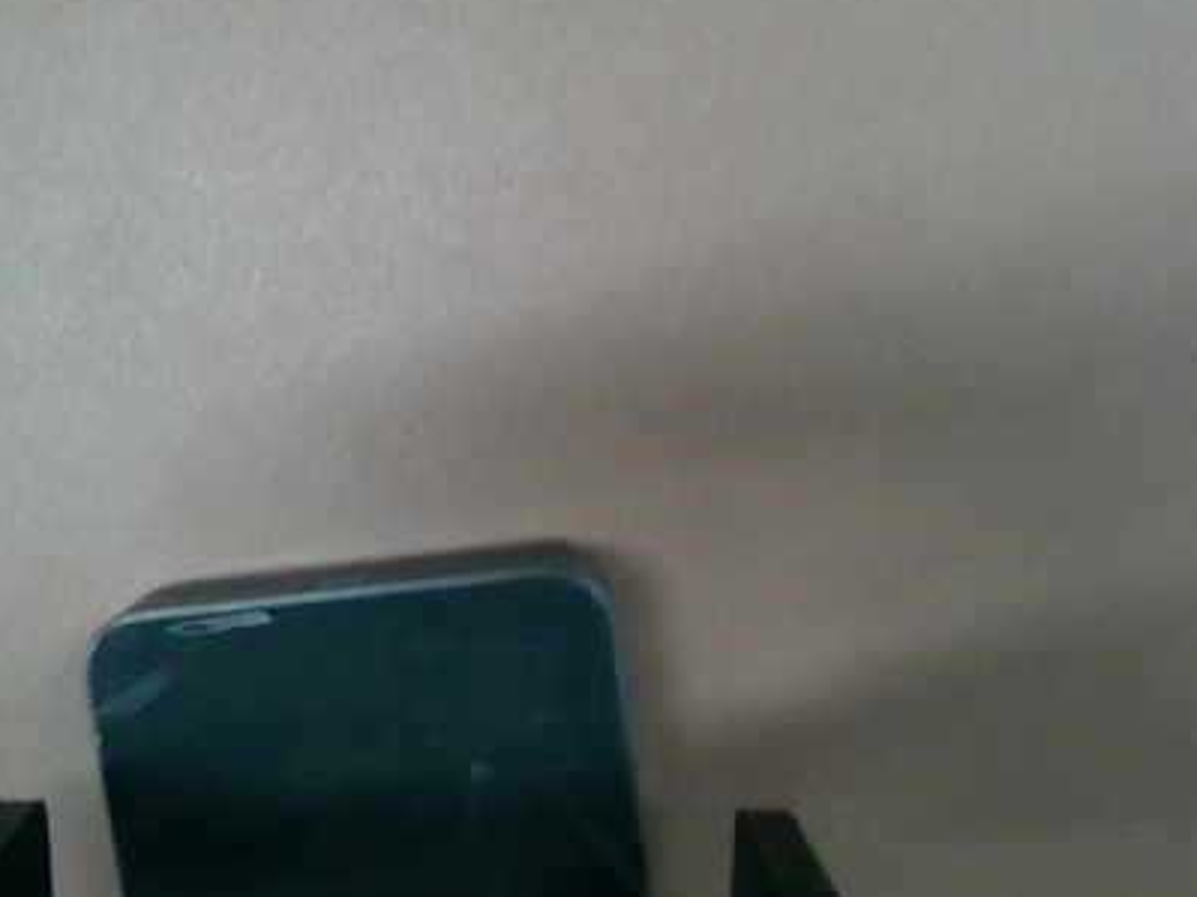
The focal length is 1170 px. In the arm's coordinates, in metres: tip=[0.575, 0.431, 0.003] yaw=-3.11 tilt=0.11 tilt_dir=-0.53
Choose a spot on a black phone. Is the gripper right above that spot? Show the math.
Black phone: at (385, 844)
Spot straight below the gripper: (402, 838)
Offset right in the picture ≈ -0.002 m
Offset up in the picture ≈ 0.001 m
Picture right, in the arm's axes = (cos(yaw), sin(yaw)) = (cos(-3.11), sin(-3.11)) = (-1.000, -0.032)
Picture up, in the arm's axes = (-sin(yaw), cos(yaw)) = (0.032, -1.000)
Move = offset right · picture right + offset up · picture up = -0.002 · (-1.000, -0.032) + 0.001 · (0.032, -1.000) = (0.002, -0.001) m
New position = tip + move = (0.575, 0.431) + (0.002, -0.001) = (0.577, 0.430) m
Distance to move = √(0.002² + (-0.001)²) = 0.002 m
Lined up (within 0.02 m)? 0.002 < 0.02, so yes
